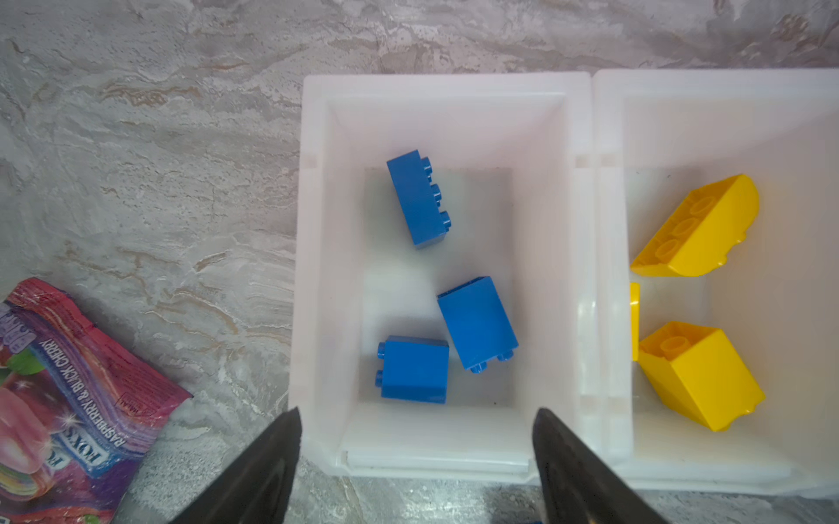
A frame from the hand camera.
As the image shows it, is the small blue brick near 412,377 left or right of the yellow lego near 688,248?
left
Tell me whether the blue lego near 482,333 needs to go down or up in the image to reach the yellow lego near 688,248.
up
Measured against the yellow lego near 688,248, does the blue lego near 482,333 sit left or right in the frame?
left
